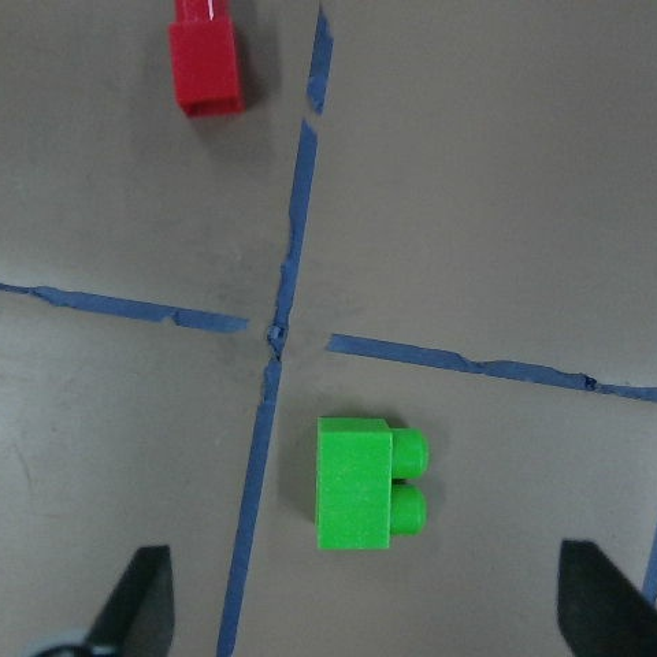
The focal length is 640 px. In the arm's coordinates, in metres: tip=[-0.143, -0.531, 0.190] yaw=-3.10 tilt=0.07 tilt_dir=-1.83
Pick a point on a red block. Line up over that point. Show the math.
Red block: pixel (200, 33)
Spot straight below the gripper: (332, 425)
Offset right in the image ≈ -0.059 m
Offset up in the image ≈ 0.193 m
Image right, in the arm's axes = (cos(yaw), sin(yaw)) = (cos(-3.10), sin(-3.10)) = (-0.999, -0.042)
Image up, in the arm's axes = (-sin(yaw), cos(yaw)) = (0.042, -0.999)
Move = offset right × image right + offset up × image up = -0.059 × (-0.999, -0.042) + 0.193 × (0.042, -0.999) = (0.067, -0.190) m
Target = tip + move = (-0.143, -0.531) + (0.067, -0.190) = (-0.076, -0.721) m
Distance to move = √(0.067² + (-0.190)²) = 0.201 m
Already lined up (within 0.02 m)? 0.201 ≥ 0.02, so no
